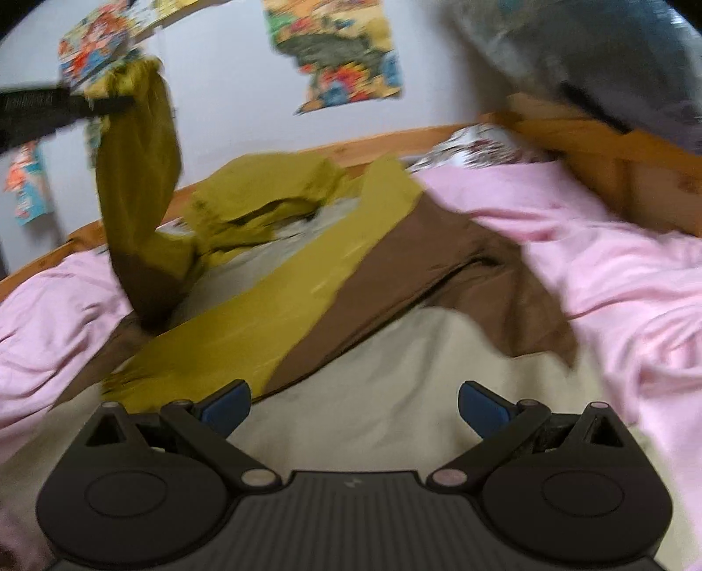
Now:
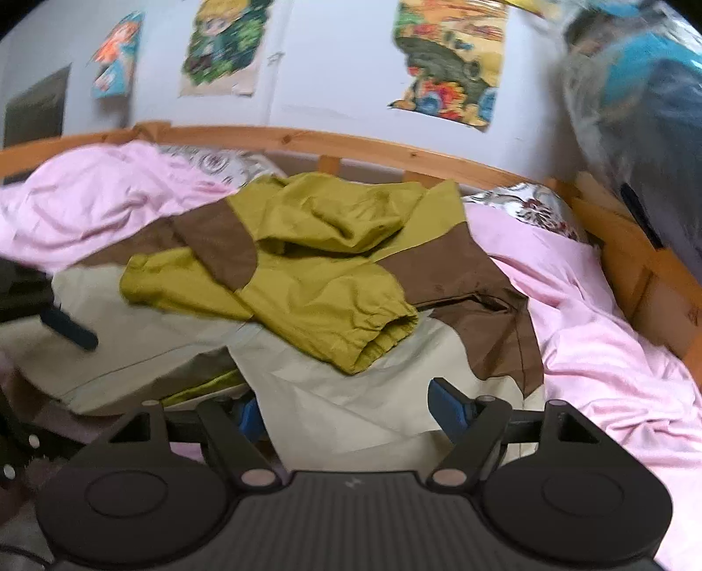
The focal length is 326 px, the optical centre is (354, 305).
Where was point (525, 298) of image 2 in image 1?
[519, 245]
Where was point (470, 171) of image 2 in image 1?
[404, 141]
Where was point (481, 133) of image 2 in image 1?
[398, 100]
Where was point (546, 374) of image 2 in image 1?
[576, 318]
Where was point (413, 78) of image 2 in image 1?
[309, 76]
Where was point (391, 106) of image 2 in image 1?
[299, 112]
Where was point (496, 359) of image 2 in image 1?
[517, 327]
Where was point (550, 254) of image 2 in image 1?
[519, 188]
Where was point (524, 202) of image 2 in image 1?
[471, 147]
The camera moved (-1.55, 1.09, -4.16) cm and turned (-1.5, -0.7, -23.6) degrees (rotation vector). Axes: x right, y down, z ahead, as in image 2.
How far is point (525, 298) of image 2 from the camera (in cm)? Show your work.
Match in image 1: (519, 245)
Lens distortion: too large to triangulate
Depth by eye ~ 30.9 cm
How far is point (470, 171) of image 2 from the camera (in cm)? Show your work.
Match in image 1: (404, 141)
Lens distortion: too large to triangulate
Depth by eye ~ 61.8 cm
